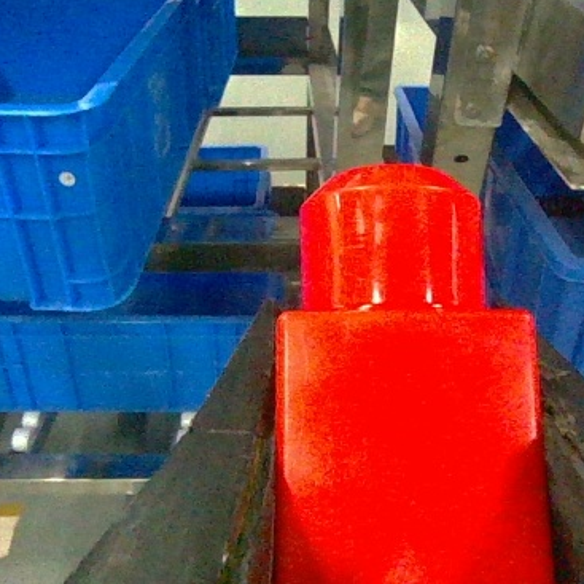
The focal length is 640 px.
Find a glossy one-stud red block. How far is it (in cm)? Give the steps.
Location: (411, 481)
Endpoints: (277, 374), (537, 374)
Span in the image = 537 - 277 = 260 px
Physical span ~ 3.2 cm
Depth = focal length * physical span / span in the image = 640 * 3.2 / 260 = 7.9 cm
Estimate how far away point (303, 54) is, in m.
1.181
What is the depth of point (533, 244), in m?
0.590
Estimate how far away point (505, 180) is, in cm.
67.5
